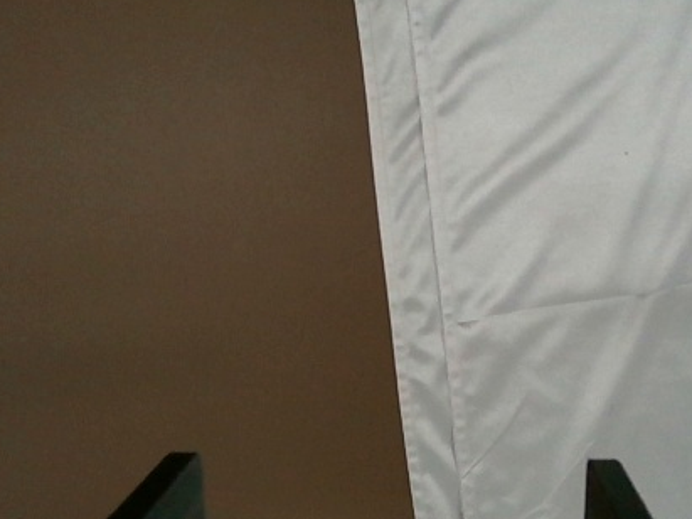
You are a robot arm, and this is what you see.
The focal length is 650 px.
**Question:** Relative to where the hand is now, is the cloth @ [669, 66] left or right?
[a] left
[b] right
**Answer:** [b]

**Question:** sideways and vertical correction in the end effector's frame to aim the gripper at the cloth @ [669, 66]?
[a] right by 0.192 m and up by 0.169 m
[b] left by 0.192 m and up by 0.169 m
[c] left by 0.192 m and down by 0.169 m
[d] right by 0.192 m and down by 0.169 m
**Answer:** [a]

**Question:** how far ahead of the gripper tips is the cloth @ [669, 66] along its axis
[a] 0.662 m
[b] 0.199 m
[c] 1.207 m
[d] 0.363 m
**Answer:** [d]

